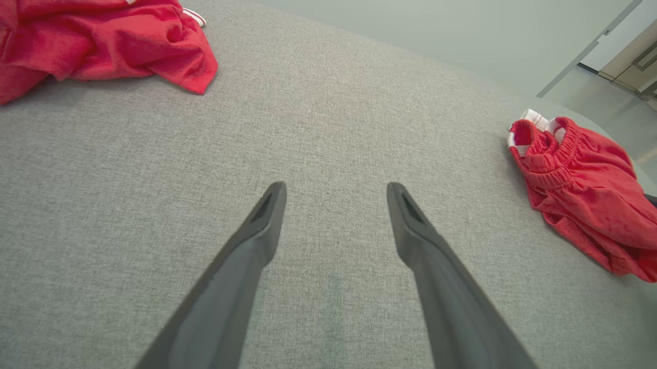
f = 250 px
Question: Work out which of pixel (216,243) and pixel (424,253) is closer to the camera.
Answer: The nearer one is pixel (424,253).

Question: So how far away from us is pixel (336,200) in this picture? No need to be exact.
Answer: Pixel (336,200) sits about 18 centimetres away.

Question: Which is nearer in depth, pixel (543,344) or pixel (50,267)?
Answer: It looks like pixel (50,267) is nearer.

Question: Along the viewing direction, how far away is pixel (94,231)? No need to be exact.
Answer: 13 centimetres from the camera.

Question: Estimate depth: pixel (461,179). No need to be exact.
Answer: Pixel (461,179) sits about 22 centimetres away.

